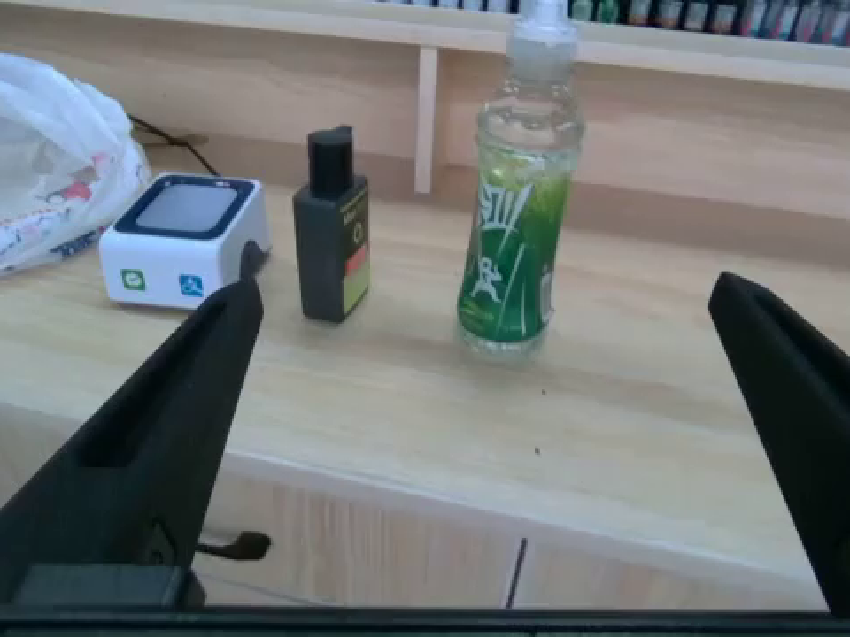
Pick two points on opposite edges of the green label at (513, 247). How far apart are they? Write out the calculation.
True size ≈ 5.8 cm
Endpoints: (469, 241), (555, 254)
Apparent size = √((555 − 469)² + (254 − 241)²) = 87 px
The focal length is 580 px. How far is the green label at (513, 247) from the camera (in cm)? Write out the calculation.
Depth = focal length × true size / apparent size = 580 × 5.8 / 87 = 38.7 cm
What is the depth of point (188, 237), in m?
0.43
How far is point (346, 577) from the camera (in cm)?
39.7
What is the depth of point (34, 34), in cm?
77.1
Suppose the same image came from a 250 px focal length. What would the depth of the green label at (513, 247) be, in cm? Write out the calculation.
Depth = focal length × true size / apparent size = 250 × 5.8 / 87 = 16.7 cm
